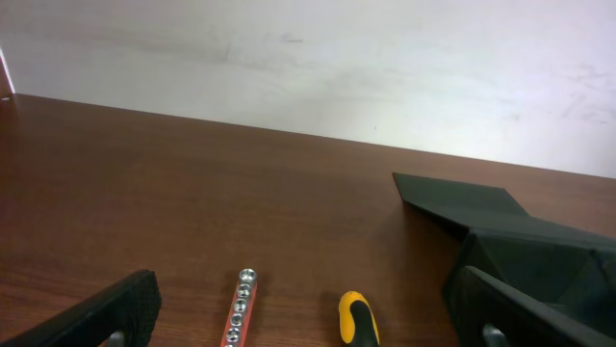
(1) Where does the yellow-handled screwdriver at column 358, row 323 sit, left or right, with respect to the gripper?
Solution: Right
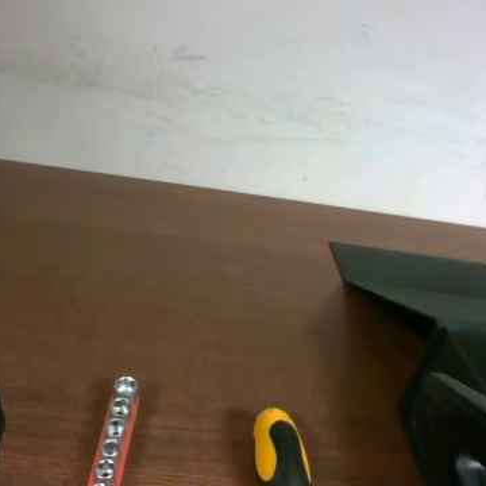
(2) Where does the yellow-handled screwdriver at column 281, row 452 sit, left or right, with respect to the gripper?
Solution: Right
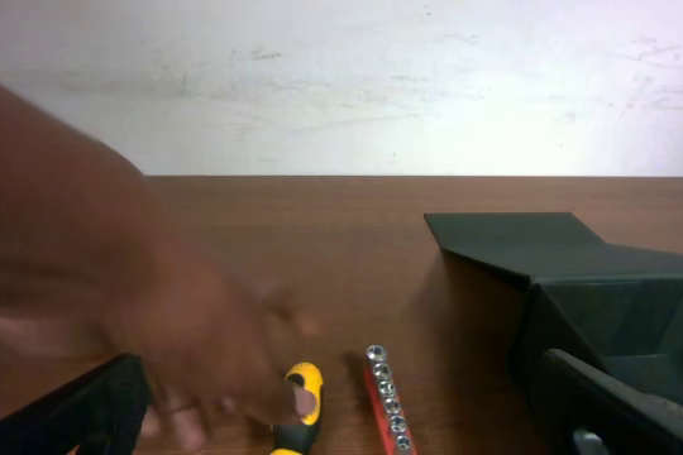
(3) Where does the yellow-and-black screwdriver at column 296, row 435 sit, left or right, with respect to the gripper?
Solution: Left
